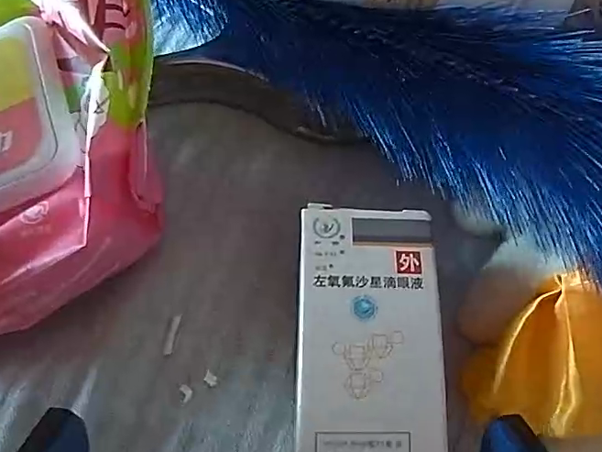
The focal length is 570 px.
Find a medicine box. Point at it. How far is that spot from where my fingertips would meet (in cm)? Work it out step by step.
Where the fingertips would meet: at (284, 422), depth ~ 12.9 cm
Medicine box: at (369, 342), depth ~ 11.6 cm
Ahead = object depth - fingertip depth = 11.6 - 12.9 = -1.3 cm
Right of the fingertips ~ 1.8 cm
Down from the fingertips ~ -2.1 cm
Straight-line distance = sqrt(ahead**2 + right**2 + down**2) = sqrt((-1.3)**2 + 1.8**2 + (-2.1)**2) = 3.1 cm
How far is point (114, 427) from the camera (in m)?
0.137
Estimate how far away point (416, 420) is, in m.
0.109
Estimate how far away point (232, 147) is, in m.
0.175
